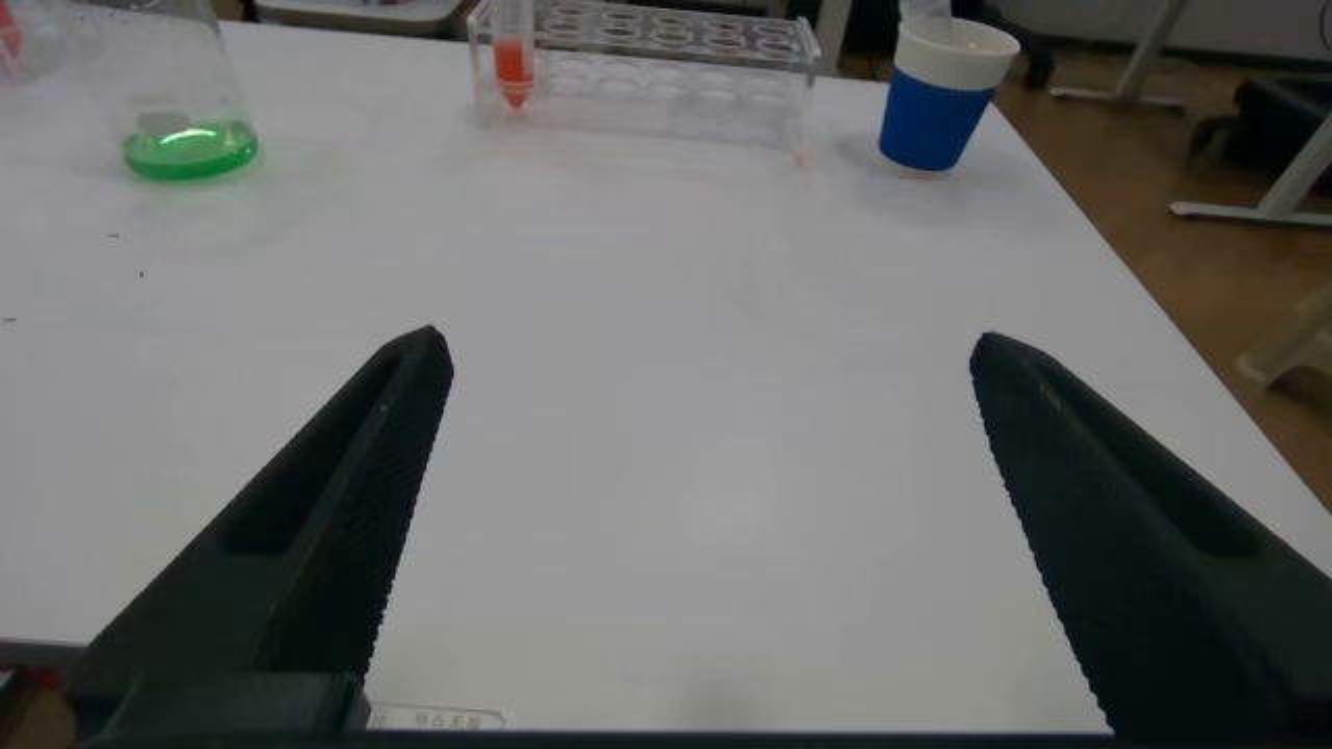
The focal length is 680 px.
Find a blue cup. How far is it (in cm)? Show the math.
Pixel: (954, 53)
Endpoints: (891, 86), (987, 103)
Apparent span = sqrt((987 - 891)^2 + (103 - 86)^2) = 97 px
Actual span: about 6.4 cm
Depth = focal length * actual span / apparent span = 680 * 6.4 / 97 = 44.9 cm
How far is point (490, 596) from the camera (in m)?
0.238
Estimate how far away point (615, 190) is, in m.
0.445
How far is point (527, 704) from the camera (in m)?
0.213
